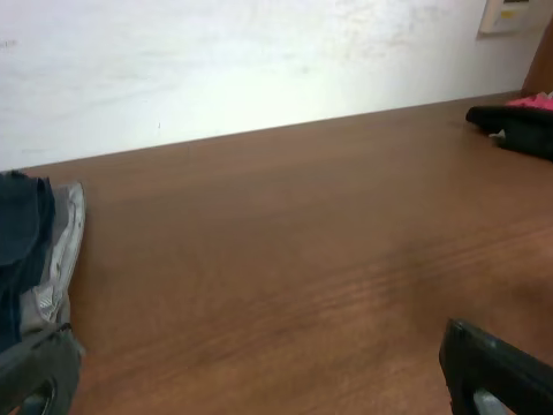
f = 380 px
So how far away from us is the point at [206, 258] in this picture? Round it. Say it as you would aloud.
Fifteen inches.
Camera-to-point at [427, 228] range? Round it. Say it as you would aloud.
Seventeen inches.
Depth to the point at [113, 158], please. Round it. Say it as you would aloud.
Twenty-two inches.
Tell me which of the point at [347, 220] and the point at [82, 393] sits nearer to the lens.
The point at [82, 393].
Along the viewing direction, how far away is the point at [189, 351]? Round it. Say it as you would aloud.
Eleven inches.
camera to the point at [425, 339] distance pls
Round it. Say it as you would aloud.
Twelve inches.
